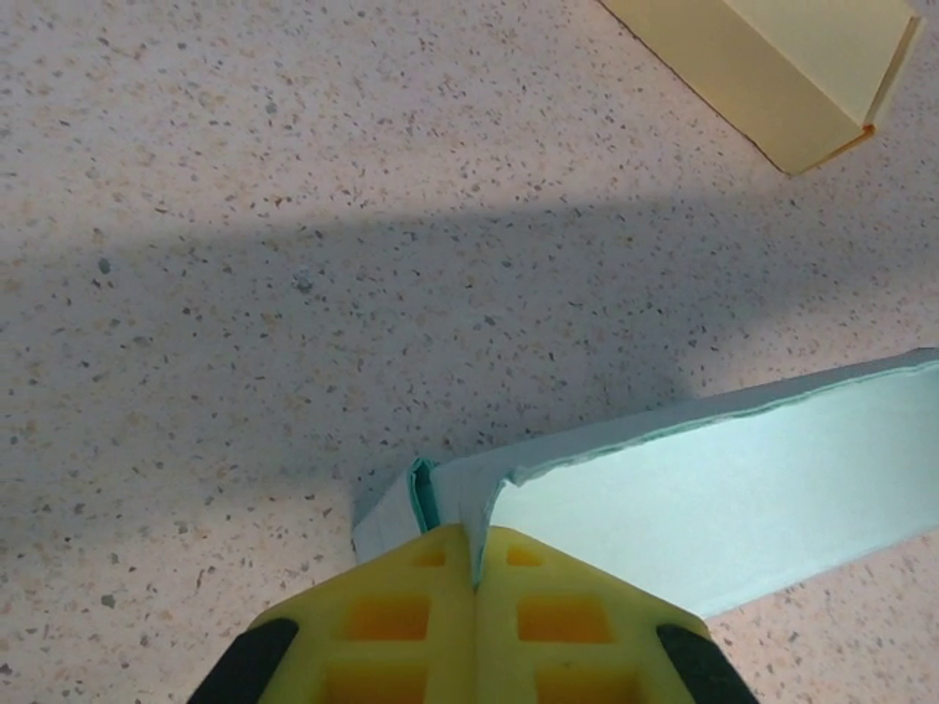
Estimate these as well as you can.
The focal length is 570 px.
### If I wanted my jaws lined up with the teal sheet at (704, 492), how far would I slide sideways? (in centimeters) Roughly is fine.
5 centimeters right

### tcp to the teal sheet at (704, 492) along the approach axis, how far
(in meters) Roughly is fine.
0.03 meters

